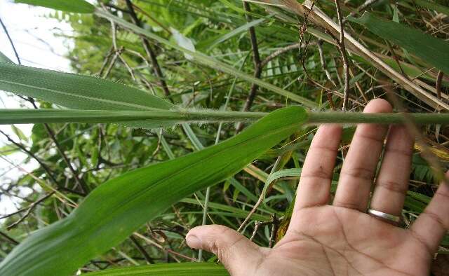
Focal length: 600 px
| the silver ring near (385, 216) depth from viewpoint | 14.3 inches |
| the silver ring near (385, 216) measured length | 0.8 inches |
